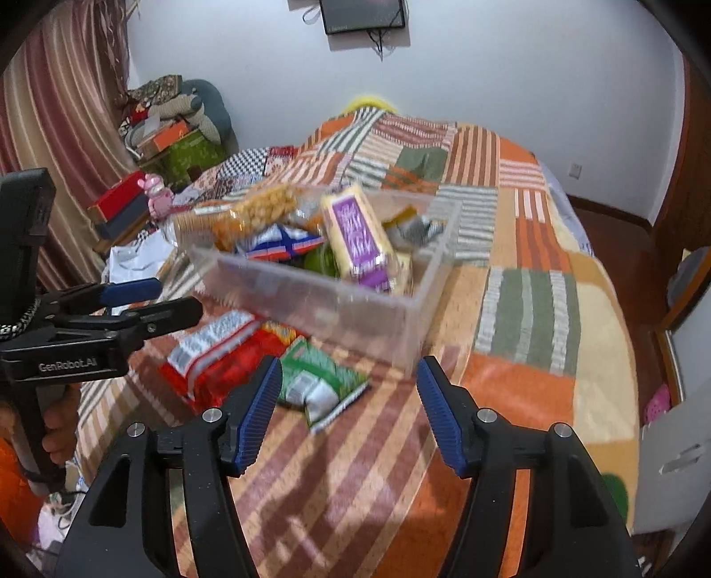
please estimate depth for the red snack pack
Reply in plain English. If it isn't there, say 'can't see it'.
The camera sees the red snack pack at a depth of 19 cm.
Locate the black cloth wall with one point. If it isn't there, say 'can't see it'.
can't see it
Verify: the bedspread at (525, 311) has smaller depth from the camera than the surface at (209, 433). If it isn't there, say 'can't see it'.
Nope.
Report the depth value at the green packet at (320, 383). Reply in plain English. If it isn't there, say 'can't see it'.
The green packet at (320, 383) has a depth from the camera of 17 cm.
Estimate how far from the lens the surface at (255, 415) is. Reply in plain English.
The distance from the camera to the surface at (255, 415) is 8 cm.
